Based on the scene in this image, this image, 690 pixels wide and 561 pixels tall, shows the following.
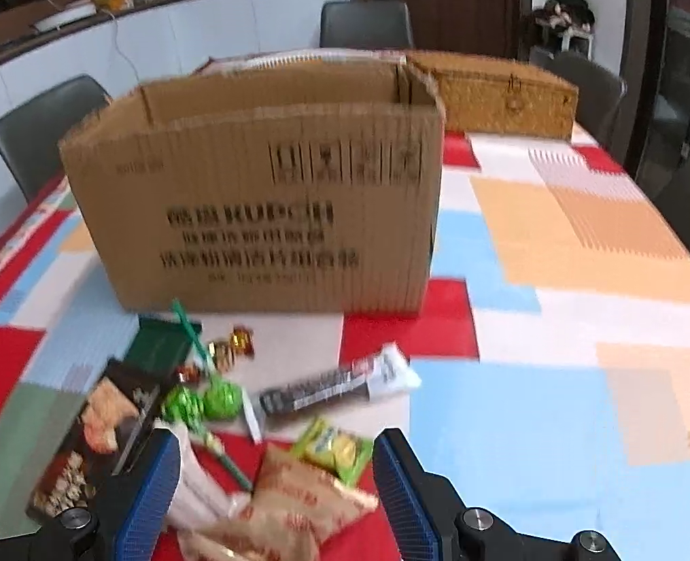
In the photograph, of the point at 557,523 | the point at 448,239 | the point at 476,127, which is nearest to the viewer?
the point at 557,523

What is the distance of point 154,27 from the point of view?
5.128 ft

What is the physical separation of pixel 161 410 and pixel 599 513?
272mm

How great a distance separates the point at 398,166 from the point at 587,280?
0.753 feet

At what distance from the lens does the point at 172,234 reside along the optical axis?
0.250 metres

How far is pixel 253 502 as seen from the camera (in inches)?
6.40

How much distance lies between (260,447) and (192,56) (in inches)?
85.60

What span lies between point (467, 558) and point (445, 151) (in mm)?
511

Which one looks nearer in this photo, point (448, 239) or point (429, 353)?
point (429, 353)

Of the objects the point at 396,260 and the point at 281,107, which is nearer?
the point at 396,260

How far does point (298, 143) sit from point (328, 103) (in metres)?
0.143

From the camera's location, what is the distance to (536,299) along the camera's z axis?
31.6 cm

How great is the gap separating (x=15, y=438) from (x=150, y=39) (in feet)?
6.296

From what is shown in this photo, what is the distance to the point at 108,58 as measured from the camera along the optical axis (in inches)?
49.99

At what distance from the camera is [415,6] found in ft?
6.650

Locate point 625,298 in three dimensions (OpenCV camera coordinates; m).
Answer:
(0.256, 0.009, 0.318)

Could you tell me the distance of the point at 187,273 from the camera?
27.3 centimetres

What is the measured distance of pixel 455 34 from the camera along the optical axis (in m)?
2.119

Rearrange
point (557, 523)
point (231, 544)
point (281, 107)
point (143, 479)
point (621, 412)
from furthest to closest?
point (281, 107) → point (621, 412) → point (557, 523) → point (231, 544) → point (143, 479)

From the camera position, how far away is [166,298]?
0.948 feet

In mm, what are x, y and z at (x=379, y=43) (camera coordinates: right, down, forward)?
(176, -969, 1525)

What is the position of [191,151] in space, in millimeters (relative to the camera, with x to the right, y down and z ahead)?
(-81, -73, 211)
